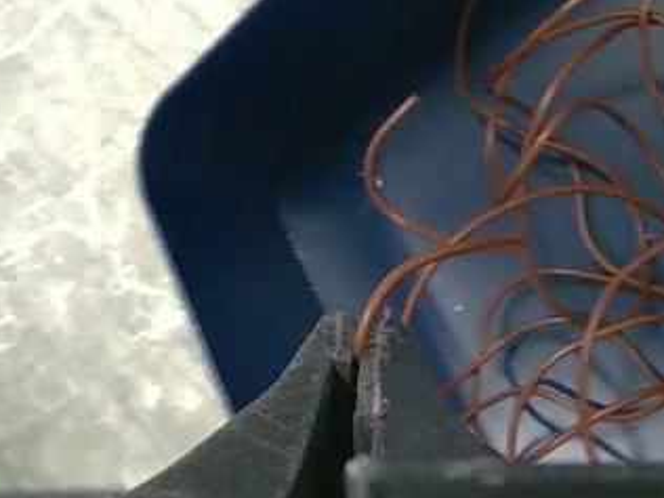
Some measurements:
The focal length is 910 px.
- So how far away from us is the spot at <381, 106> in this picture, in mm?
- 261 millimeters
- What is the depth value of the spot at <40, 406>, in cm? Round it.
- 35 centimeters
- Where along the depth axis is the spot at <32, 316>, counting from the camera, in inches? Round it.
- 14 inches
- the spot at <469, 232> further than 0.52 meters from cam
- No
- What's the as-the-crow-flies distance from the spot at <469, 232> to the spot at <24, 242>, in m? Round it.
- 0.19 meters
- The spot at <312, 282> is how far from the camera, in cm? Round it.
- 27 centimeters
